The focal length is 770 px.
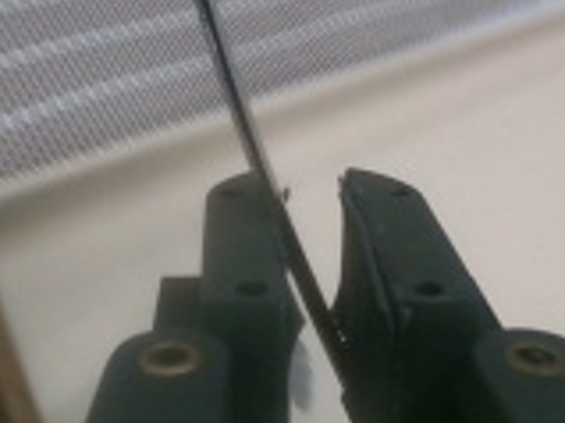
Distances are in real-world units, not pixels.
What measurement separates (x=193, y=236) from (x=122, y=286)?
20 mm

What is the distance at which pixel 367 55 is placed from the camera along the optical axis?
0.215 m

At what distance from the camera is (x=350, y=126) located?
0.629 ft

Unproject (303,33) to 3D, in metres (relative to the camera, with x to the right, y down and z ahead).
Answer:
(0.005, -0.047, 0.205)

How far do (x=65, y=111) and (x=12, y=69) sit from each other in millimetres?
14

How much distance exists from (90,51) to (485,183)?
0.362 ft

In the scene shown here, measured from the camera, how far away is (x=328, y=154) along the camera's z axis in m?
0.184

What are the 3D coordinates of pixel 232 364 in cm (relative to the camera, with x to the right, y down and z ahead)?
(-0.5, 1.5, 7.6)

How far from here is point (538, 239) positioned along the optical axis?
213mm

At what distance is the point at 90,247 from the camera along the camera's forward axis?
0.458 ft

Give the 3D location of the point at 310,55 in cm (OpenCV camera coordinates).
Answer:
(0.7, -4.1, 20.2)

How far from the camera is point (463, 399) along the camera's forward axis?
0.245 feet

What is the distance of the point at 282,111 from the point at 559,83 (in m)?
0.125

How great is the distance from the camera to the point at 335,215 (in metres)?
0.176

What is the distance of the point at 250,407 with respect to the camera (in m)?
0.077

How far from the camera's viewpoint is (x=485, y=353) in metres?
0.073

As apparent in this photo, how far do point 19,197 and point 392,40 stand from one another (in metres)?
0.130
